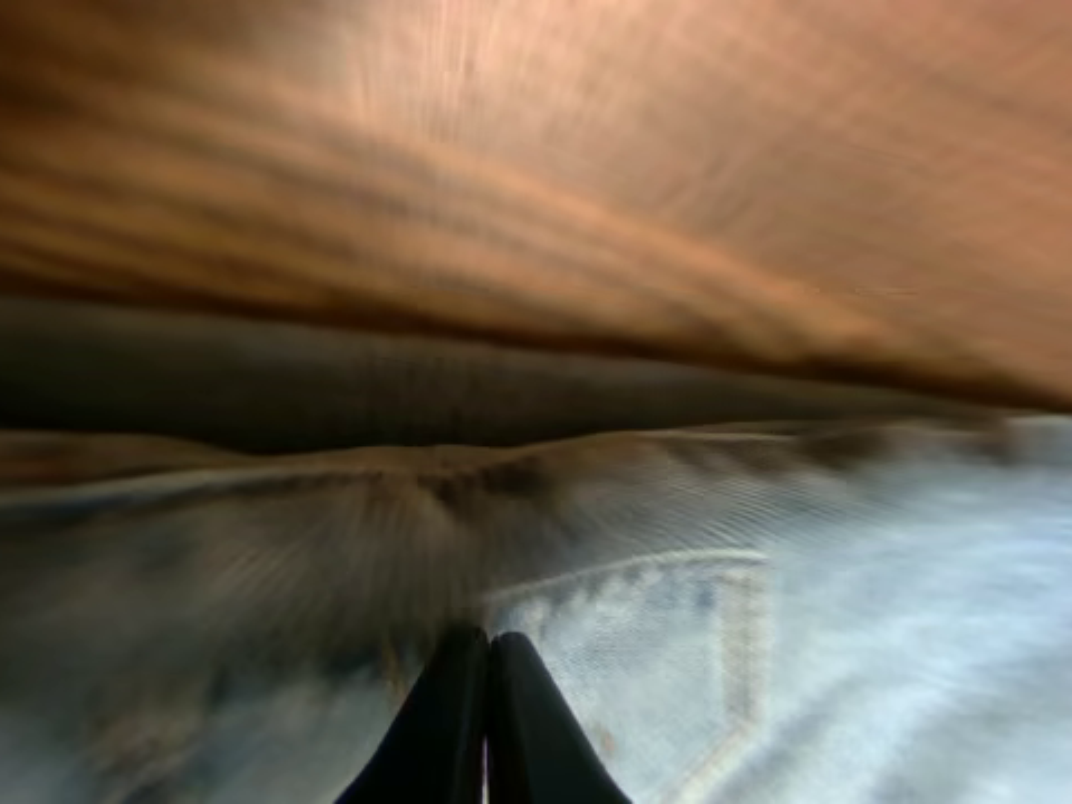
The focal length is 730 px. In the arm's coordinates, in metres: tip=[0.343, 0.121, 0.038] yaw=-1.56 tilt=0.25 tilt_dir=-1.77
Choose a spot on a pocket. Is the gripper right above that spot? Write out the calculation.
Pocket: pixel (646, 626)
Going straight down, the gripper lands at: (449, 541)
Gap right in the image ≈ 0.036 m
Gap up in the image ≈ -0.024 m
Image right, in the arm's axes = (cos(yaw), sin(yaw)) = (cos(-1.56), sin(-1.56)) = (0.011, -1.000)
Image up, in the arm's axes = (-sin(yaw), cos(yaw)) = (1.000, 0.011)
Move = gap right · image right + gap up · image up = 0.036 · (0.011, -1.000) + (-0.024) · (1.000, 0.011) = (-0.024, -0.036) m
Target = tip + move = (0.343, 0.121) + (-0.024, -0.036) = (0.319, 0.085) m
Length of the move = √((-0.024)² + (-0.036)²) = 0.043 m
Lined up (within 0.02 m)? 0.043 ≥ 0.02, so no
